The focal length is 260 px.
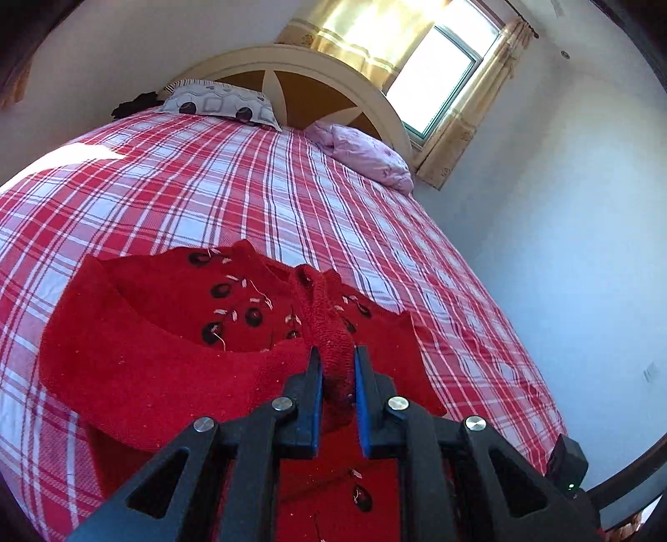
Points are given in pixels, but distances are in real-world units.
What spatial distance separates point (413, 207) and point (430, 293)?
2.829ft

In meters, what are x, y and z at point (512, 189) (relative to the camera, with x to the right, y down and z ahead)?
(1.455, -0.799, 1.630)

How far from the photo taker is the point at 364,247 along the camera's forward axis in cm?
58.3

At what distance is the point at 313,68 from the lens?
1125 mm

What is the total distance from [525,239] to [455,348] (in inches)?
64.70

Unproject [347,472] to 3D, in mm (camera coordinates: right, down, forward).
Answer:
(11, 175, 196)

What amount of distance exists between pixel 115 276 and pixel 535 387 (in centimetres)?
91.7

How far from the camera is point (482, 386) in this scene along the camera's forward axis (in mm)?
399

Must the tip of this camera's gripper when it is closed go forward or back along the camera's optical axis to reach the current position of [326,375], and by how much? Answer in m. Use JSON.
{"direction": "back", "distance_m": 0.023}

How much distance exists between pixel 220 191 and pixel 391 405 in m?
0.50

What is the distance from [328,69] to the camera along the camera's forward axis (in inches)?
45.06

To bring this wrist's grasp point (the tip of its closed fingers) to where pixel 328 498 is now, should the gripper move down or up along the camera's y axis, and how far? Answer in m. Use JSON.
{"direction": "down", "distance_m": 0.150}

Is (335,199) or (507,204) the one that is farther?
(507,204)

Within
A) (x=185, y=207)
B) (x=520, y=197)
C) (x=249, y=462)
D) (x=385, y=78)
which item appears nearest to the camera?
(x=249, y=462)

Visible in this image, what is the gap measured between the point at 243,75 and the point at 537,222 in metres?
2.23

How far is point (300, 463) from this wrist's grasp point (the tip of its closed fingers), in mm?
131

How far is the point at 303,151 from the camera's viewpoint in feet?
3.27

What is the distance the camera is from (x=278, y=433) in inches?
2.61

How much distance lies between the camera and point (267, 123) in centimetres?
102.5

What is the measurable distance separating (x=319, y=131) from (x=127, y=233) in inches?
49.80

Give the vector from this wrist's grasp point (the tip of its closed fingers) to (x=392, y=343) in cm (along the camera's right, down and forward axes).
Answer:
(8.0, 4.4, 21.6)

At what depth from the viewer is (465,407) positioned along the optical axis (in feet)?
1.10

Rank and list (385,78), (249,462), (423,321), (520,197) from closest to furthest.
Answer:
1. (249,462)
2. (423,321)
3. (385,78)
4. (520,197)

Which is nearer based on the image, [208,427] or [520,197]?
[208,427]

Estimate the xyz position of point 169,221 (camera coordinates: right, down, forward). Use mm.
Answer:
(-248, -98, 316)

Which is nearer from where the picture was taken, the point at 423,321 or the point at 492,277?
the point at 423,321

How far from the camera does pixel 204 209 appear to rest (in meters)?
0.37
